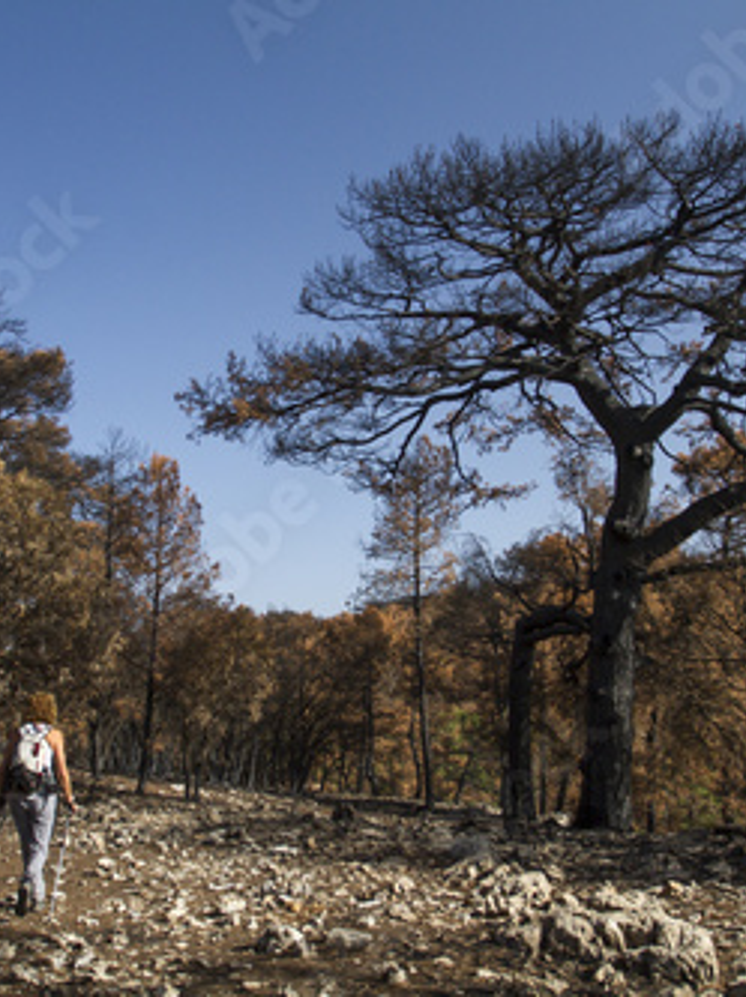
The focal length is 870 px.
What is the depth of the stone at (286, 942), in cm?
489.5
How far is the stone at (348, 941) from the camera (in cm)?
498.0
